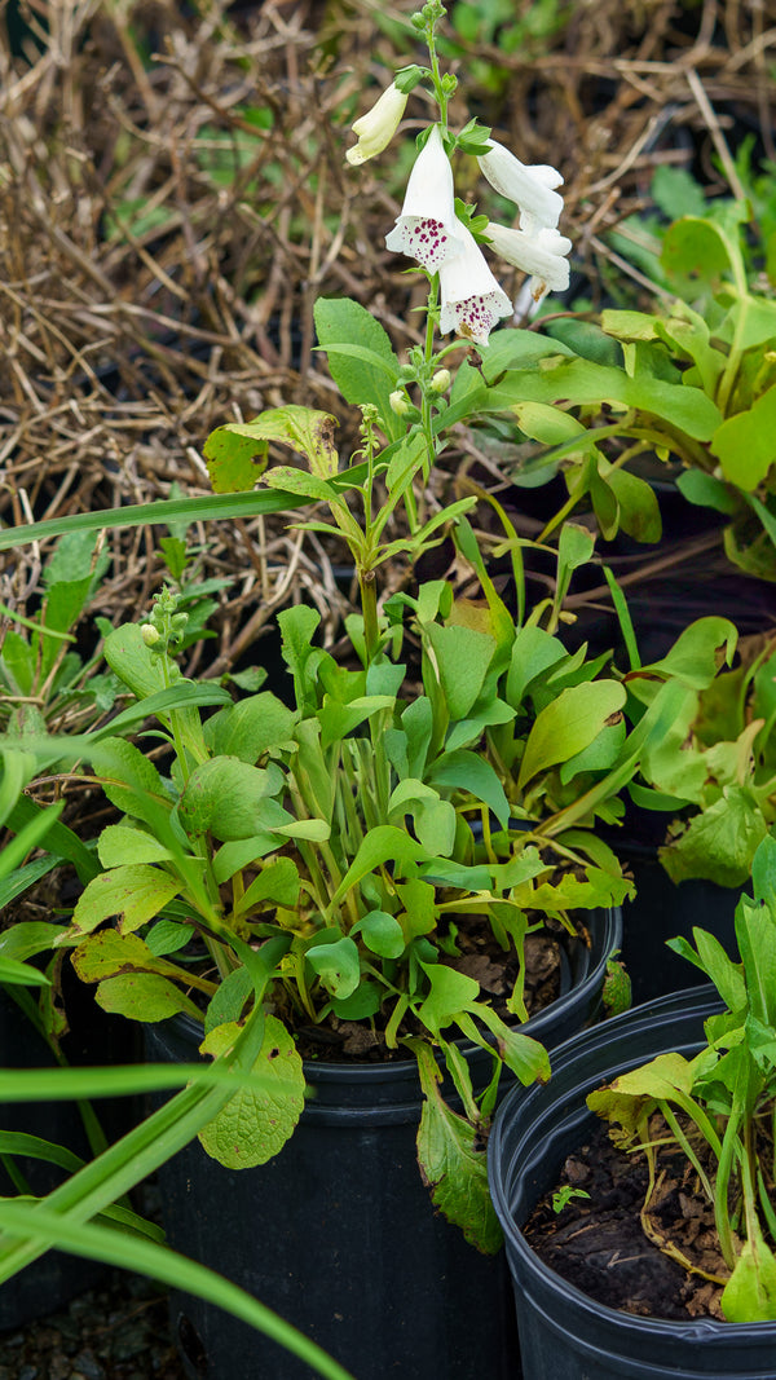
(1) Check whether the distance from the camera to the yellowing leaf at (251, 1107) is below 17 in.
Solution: nope
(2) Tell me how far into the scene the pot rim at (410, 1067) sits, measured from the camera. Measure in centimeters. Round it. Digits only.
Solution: 68
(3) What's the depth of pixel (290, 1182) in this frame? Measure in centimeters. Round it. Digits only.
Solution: 70
